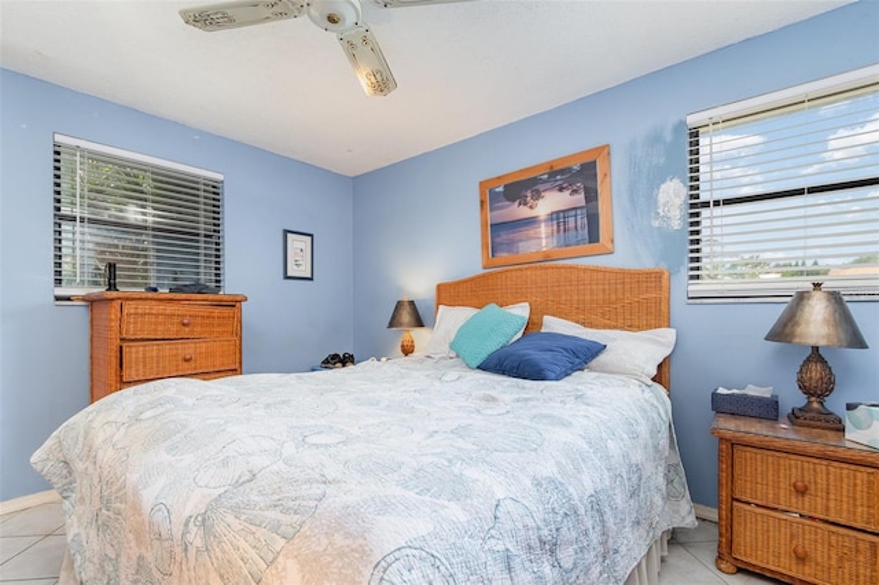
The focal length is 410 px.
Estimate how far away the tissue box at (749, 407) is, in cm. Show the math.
Opposite edges: (710, 403), (779, 407)
Physical span ≈ 31.1 cm
Apparent span = √((779 − 710)² + (407 − 403)²) = 69 px
Depth = focal length × physical span ÷ apparent span = 410 × 31.1 ÷ 69 = 184.8 cm
